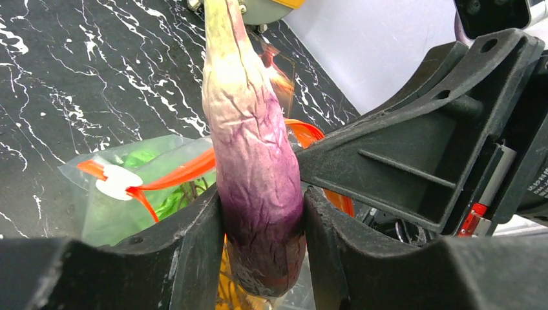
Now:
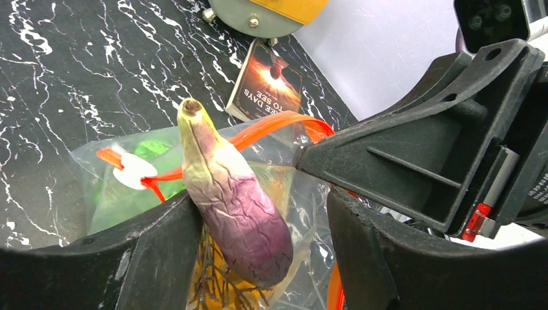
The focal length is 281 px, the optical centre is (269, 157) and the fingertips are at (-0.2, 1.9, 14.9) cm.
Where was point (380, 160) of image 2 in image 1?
[372, 162]
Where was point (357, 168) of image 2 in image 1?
[348, 171]
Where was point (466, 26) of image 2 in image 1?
[464, 11]
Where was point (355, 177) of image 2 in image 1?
[347, 180]
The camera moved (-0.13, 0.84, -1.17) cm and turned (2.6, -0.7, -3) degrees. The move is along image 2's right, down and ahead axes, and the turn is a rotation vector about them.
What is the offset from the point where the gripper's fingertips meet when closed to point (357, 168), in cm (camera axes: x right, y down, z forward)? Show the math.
Same point in image 1: (348, 171)
Lens distortion: small
Without the rotation = (348, 171) rotated by (-2.6, 0.7, 3) degrees = (351, 188)
Disparity in y = 188 - 168 = 20 px
Pixels from centre = 188 - 157 = 31 px
Depth = (focal length × move down - pixels from centre × move ahead) / disparity = (281 × 0.84 - 31 × (-1.17)) / 20 = (236.04 - (-36.27)) / 20 = 272.31 / 20 = 13.6 cm
Right of the camera = (x - centre x) × depth / focal length = (357 - 269) × 13.6 / 281 = 4.3 cm
Down from the camera = (y - centre y) × depth / focal length = (168 - 157) × 13.6 / 281 = 0.5 cm
Offset = (right, down, depth) - fingertips = (4.3, 0.5, 13.6) - (-0.2, 1.9, 14.9) = (4.5, -1.4, -1.3) cm
Between the fingers? no
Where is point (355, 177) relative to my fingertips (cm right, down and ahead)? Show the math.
Same point in image 1: (347, 180)
Lens distortion: small
Without the rotation = (347, 180) rotated by (-2.6, 0.7, 3) degrees = (349, 197)
Disparity in y = 197 - 177 = 20 px
Pixels from centre = 197 - 157 = 40 px
Depth = (focal length × move down - pixels from centre × move ahead) / disparity = (281 × 0.84 - 40 × (-1.17)) / 20 = (236.04 - (-46.8)) / 20 = 282.84 / 20 = 14.1 cm
Right of the camera = (x - centre x) × depth / focal length = (355 - 269) × 14.1 / 281 = 4.3 cm
Down from the camera = (y - centre y) × depth / focal length = (177 - 157) × 14.1 / 281 = 1.0 cm
Offset = (right, down, depth) - fingertips = (4.3, 1.0, 14.1) - (-0.2, 1.9, 14.9) = (4.5, -0.9, -0.8) cm
Between the fingers? maybe
